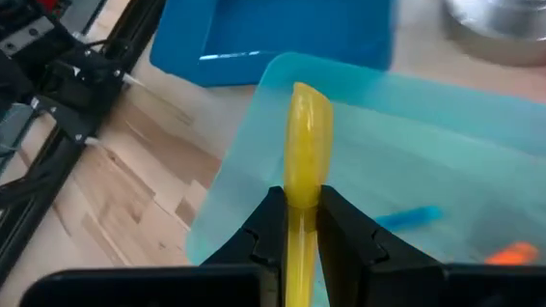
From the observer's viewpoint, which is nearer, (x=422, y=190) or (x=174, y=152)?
(x=422, y=190)

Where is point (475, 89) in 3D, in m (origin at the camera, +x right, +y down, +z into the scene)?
(0.159, -0.051, 0.243)

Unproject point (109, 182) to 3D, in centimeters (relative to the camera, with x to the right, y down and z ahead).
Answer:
(-22.0, 3.9, 42.0)

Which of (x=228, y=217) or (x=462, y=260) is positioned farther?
(x=228, y=217)

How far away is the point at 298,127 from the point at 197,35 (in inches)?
12.88

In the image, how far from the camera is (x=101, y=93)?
444mm

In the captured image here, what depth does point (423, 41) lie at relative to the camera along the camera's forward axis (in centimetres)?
27.1

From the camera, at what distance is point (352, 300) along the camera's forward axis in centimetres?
6.8

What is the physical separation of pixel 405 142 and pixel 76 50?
1.465 ft

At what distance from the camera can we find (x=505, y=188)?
21.7 centimetres

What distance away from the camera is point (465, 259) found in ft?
0.714

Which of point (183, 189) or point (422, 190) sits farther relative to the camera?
point (183, 189)

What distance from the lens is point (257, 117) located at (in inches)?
10.42

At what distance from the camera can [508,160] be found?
8.64 inches

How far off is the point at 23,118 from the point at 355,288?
2.334 ft

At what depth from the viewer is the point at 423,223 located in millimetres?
236

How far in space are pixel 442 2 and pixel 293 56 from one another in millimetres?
143

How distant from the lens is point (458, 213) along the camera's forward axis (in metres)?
0.226

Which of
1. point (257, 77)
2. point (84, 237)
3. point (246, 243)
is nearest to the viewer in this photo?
point (246, 243)

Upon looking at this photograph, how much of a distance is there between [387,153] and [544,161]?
0.337 ft

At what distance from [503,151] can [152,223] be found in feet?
1.136

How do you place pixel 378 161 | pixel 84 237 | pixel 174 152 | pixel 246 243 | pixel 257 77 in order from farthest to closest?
pixel 84 237, pixel 174 152, pixel 257 77, pixel 378 161, pixel 246 243

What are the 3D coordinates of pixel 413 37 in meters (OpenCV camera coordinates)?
(0.126, -0.104, 0.276)
